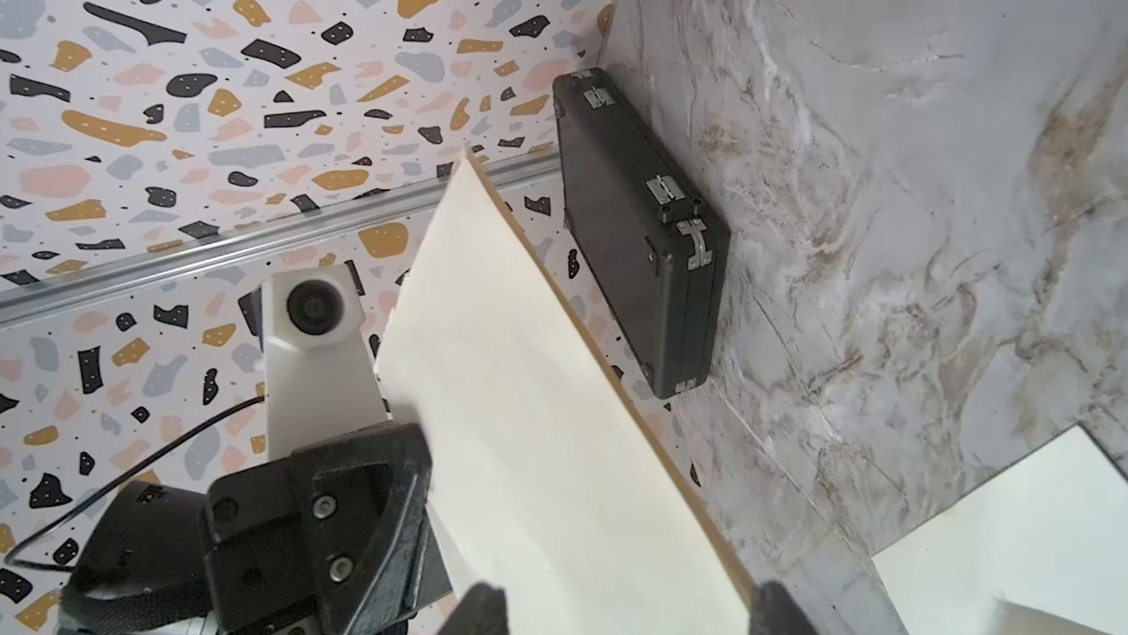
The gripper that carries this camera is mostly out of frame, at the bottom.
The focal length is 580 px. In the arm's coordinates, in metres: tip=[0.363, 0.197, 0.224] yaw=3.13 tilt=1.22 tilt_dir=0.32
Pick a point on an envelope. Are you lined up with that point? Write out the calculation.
Envelope: pixel (530, 439)
Going straight down, the gripper lands at: (726, 572)
Gap right in the image ≈ -0.048 m
Gap up in the image ≈ -0.018 m, ignoring height (the point only appears above the landing spot because of the viewpoint)
Image right, in the arm's axes = (cos(yaw), sin(yaw)) = (cos(3.13), sin(3.13)) = (-1.000, 0.012)
Image up, in the arm's axes = (-sin(yaw), cos(yaw)) = (-0.012, -1.000)
Move = gap right × image right + gap up × image up = -0.048 × (-1.000, 0.012) + (-0.018) × (-0.012, -1.000) = (0.048, 0.017) m
Target = tip + move = (0.363, 0.197) + (0.048, 0.017) = (0.411, 0.214) m
Distance to move = √(0.048² + 0.017²) = 0.051 m
Lined up (within 0.02 m)? 0.051 ≥ 0.02, so no
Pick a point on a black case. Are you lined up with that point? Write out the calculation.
Black case: pixel (638, 227)
Going straight down, the gripper lands at: (726, 572)
Gap right in the image ≈ -0.335 m
Gap up in the image ≈ -0.220 m, ignoring height (the point only appears above the landing spot because of the viewpoint)
Image right, in the arm's axes = (cos(yaw), sin(yaw)) = (cos(3.13), sin(3.13)) = (-1.000, 0.012)
Image up, in the arm's axes = (-sin(yaw), cos(yaw)) = (-0.012, -1.000)
Move = gap right × image right + gap up × image up = -0.335 × (-1.000, 0.012) + (-0.220) × (-0.012, -1.000) = (0.338, 0.216) m
Target = tip + move = (0.363, 0.197) + (0.338, 0.216) = (0.701, 0.413) m
Distance to move = √(0.338² + 0.216²) = 0.401 m
Lined up (within 0.02 m)? 0.401 ≥ 0.02, so no
